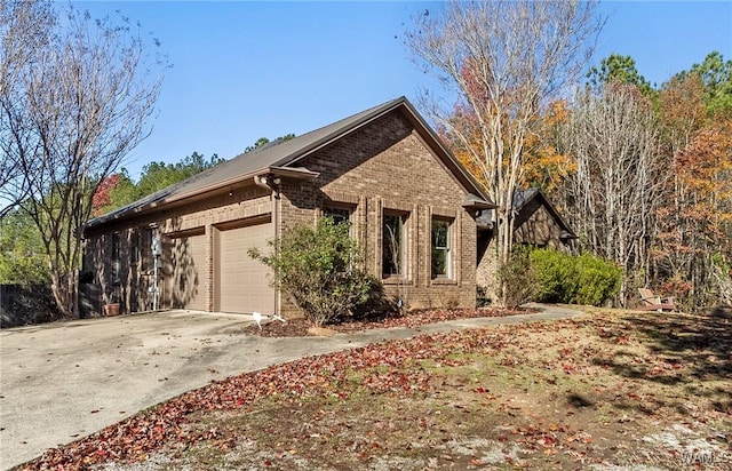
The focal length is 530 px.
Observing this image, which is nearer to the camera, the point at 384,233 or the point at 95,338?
the point at 95,338

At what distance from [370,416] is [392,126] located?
33.6 feet

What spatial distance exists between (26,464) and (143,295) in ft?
45.8

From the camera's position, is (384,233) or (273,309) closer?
(273,309)

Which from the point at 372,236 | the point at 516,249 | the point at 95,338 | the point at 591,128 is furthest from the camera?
the point at 591,128

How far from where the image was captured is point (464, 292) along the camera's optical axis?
15.8 m

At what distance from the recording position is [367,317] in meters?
13.0

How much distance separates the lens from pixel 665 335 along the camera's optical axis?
10.2m

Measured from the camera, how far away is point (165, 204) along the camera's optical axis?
1557 centimetres

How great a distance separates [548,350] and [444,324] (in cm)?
339

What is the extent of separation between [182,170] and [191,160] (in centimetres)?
396

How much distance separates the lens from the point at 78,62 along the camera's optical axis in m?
15.4

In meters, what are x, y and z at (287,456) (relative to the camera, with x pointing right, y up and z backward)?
(-0.68, -1.92, -4.63)

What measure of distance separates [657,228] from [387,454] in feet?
84.7

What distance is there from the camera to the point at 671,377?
286 inches

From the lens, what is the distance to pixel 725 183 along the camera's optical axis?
23.6 m

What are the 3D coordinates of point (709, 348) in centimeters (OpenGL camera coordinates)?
(583, -191, -904)

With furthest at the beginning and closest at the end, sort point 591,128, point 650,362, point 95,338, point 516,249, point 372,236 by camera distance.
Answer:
point 591,128 > point 516,249 > point 372,236 > point 95,338 > point 650,362

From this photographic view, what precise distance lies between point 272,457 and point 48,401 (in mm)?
3694

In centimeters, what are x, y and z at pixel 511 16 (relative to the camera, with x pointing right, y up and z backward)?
(446, 670, -1631)

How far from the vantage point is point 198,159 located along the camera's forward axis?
48.5 m

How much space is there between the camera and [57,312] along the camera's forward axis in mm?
17516

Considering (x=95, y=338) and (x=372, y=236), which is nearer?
(x=95, y=338)
